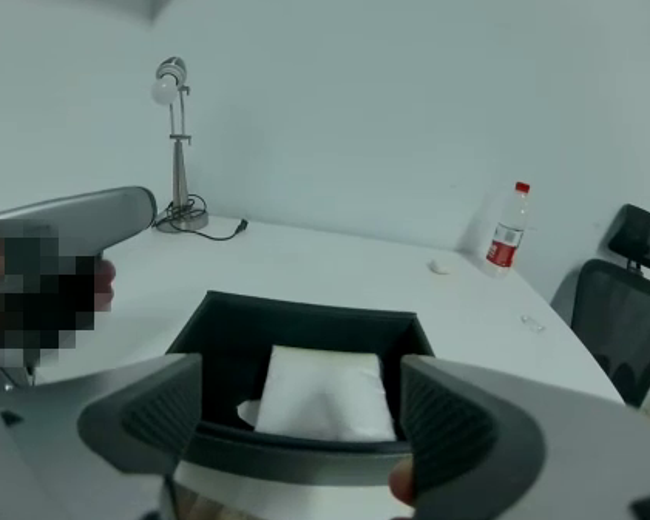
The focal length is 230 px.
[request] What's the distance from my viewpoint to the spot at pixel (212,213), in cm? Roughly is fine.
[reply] Looks like 70 cm.
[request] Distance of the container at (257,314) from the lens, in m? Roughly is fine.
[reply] Estimated at 0.21 m.
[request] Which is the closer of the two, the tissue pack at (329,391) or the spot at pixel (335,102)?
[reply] the tissue pack at (329,391)
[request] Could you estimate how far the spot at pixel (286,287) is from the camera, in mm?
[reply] Estimated at 416 mm.
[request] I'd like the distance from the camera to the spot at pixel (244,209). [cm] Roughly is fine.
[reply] Looks like 68 cm.
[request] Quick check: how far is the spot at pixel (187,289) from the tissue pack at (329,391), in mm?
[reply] approx 310 mm
